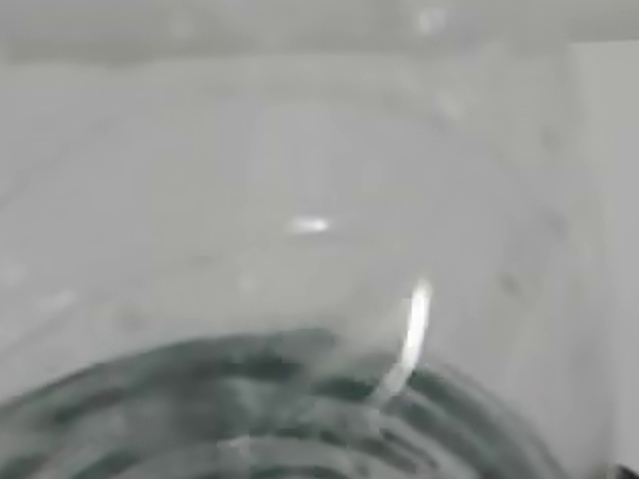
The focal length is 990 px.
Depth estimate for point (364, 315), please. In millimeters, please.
It's roughly 247 millimeters from the lens.

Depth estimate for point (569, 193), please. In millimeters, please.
It's roughly 279 millimeters from the lens.

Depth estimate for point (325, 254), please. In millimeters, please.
It's roughly 266 millimeters from the lens.

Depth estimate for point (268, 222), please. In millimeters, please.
It's roughly 276 millimeters from the lens.

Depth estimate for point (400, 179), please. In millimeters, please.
It's roughly 288 millimeters from the lens.

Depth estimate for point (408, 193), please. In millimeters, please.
It's roughly 284 millimeters from the lens.

